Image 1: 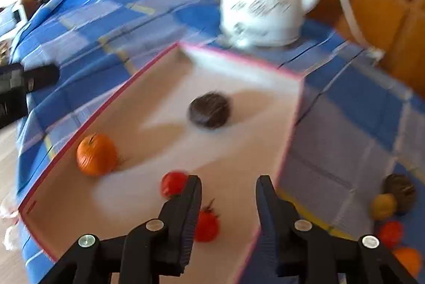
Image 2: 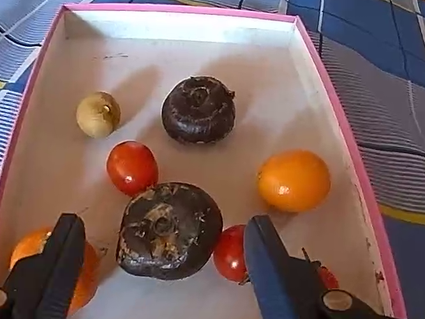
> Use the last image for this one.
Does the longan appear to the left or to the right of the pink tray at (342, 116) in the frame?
left
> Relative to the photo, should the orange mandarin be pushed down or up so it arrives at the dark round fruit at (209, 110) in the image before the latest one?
up
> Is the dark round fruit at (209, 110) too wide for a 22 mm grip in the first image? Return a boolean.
true
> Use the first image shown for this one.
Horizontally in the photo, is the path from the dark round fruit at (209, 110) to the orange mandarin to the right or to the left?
left
